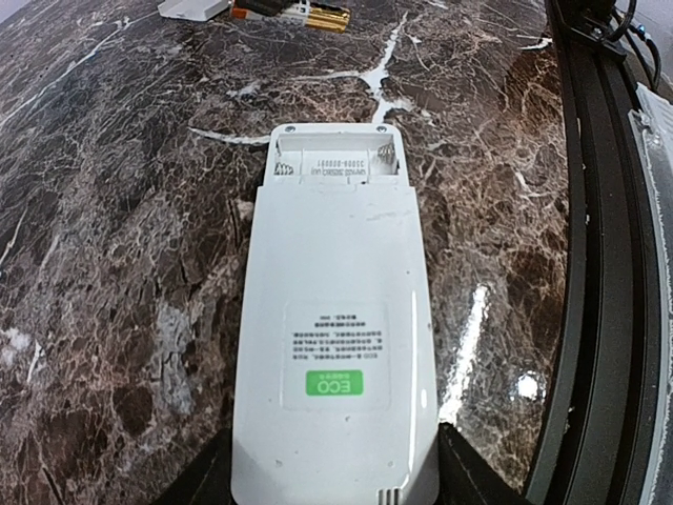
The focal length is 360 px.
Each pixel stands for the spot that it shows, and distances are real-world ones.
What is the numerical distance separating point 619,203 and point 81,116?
0.993 feet

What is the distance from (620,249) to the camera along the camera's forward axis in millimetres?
129

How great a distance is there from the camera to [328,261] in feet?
0.35

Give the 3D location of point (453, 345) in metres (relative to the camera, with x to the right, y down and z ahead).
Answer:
(0.042, 0.030, 0.112)

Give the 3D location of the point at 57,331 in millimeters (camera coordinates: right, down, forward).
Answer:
(-105, 30, 111)

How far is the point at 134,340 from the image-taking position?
11.1 cm

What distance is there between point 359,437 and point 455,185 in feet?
0.35

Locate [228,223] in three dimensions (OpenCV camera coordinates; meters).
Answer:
(-0.037, -0.012, 0.134)

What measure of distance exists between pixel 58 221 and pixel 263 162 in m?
0.10

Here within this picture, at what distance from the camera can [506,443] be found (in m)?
0.10

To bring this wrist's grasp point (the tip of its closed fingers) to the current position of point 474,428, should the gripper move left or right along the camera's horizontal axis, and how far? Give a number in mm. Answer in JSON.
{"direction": "right", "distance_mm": 44}

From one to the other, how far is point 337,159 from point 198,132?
7.1 cm

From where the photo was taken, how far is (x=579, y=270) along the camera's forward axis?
0.410ft

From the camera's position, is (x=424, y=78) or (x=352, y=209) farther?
(x=424, y=78)

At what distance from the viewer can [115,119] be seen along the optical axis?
165mm

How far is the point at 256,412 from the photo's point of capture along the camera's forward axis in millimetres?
86

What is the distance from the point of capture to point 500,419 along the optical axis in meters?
0.10

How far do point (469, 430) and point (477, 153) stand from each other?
118mm

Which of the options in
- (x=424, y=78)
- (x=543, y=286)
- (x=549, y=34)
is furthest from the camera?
(x=549, y=34)

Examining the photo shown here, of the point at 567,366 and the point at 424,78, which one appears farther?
the point at 424,78

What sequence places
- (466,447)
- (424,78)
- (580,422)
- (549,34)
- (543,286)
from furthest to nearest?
(549,34), (424,78), (543,286), (580,422), (466,447)

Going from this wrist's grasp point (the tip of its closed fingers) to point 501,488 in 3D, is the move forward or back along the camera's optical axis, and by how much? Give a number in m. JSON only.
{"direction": "back", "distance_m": 0.035}

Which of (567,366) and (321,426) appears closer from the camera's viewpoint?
(321,426)

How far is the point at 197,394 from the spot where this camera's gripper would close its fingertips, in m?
0.05

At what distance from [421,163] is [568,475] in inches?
5.37

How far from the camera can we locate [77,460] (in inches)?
3.52

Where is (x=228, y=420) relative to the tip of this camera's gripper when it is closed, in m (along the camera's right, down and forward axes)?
(-0.033, -0.003, 0.008)
